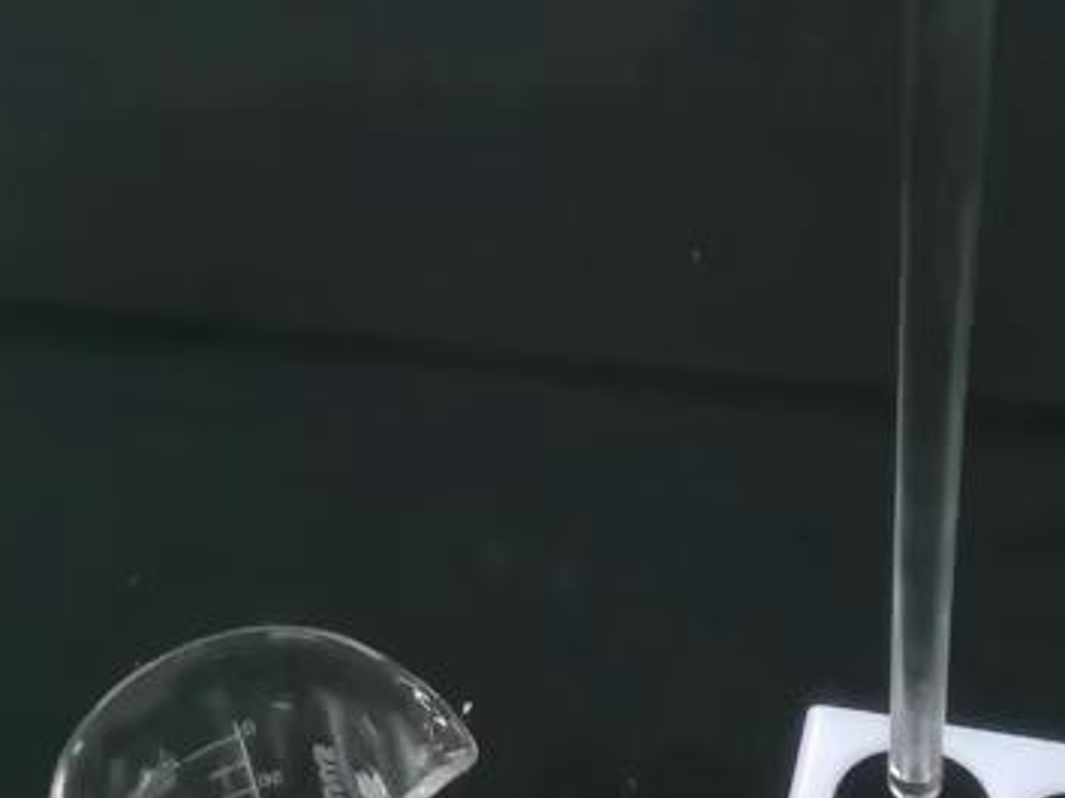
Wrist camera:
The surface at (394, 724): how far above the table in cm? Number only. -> 8.4
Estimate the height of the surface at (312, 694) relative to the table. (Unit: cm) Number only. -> 8.0
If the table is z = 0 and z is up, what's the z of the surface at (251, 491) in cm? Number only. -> 0.0
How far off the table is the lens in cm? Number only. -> 37.9
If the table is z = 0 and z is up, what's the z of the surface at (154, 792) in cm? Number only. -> 6.9
